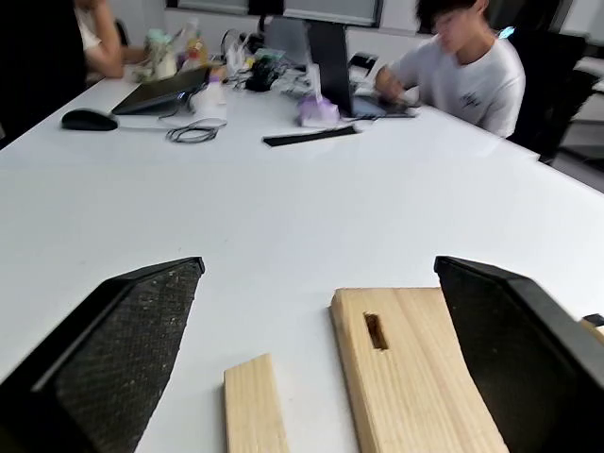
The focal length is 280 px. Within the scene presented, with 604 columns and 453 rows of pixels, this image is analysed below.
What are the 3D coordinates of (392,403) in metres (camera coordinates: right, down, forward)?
(0.056, 0.109, 0.198)

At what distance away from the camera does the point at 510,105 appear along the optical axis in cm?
90.9

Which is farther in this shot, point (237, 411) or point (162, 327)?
point (237, 411)

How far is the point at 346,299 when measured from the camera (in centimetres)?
26.5

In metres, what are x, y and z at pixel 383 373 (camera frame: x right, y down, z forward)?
(0.055, 0.096, 0.213)

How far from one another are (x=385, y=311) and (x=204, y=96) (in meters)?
0.75

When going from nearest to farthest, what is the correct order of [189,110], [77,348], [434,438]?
[77,348] < [434,438] < [189,110]

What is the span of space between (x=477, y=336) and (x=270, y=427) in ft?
0.51

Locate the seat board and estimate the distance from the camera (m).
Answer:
(415, 377), 0.215 m

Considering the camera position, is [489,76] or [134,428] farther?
[489,76]

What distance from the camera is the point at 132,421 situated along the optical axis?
6.3cm

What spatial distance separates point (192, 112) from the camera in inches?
30.67

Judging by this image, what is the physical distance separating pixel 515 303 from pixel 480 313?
0.01 metres

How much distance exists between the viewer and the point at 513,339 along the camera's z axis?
0.205 ft

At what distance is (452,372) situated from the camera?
22.2 centimetres

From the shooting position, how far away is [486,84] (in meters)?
0.91

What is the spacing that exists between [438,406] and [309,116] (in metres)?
0.71

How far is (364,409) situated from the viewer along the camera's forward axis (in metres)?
0.19
